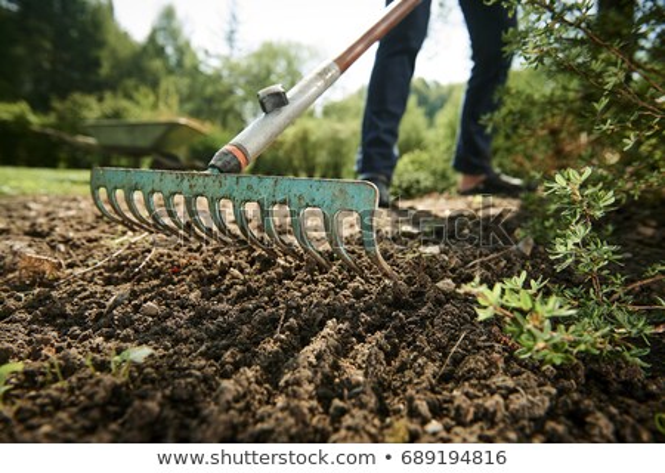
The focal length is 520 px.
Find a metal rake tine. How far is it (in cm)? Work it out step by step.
Pixel: (373, 244)
Edges: (361, 213), (393, 280)
Apparent span = √((393 - 361)² + (280 - 213)²) = 74 px
Physical span ≈ 7.0 cm
Distance = focal length · physical span / apparent span = 520 · 7.0 / 74 = 49.2 cm
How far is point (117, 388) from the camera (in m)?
0.384
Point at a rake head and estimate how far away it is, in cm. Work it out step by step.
Pixel: (235, 222)
Edges: (93, 192), (374, 228)
Apparent span = √((374 - 93)² + (228 - 192)²) = 283 px
Physical span ≈ 30.8 cm
Distance = focal length · physical span / apparent span = 520 · 30.8 / 283 = 56.6 cm
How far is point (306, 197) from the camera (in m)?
0.500
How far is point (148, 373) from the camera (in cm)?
40.0
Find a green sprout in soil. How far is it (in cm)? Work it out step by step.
Pixel: (129, 359)
Edges: (111, 371), (149, 348)
Apparent span = √((149 - 111)² + (371 - 348)²) = 44 px
Physical span ≈ 3.5 cm
Distance = focal length · physical span / apparent span = 520 · 3.5 / 44 = 41.4 cm
